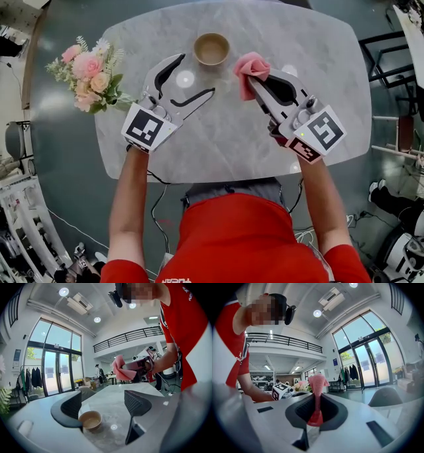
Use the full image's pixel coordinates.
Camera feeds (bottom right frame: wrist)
### Which sits closer to the camera, the spot at (292, 333) or the spot at (291, 348), in this frame?
the spot at (291, 348)

### Work out whether the spot at (300, 343) or the spot at (325, 361) is the more distant one.
the spot at (325, 361)

### Camera-to-spot at (303, 340) range? I need it in cm.
312 centimeters

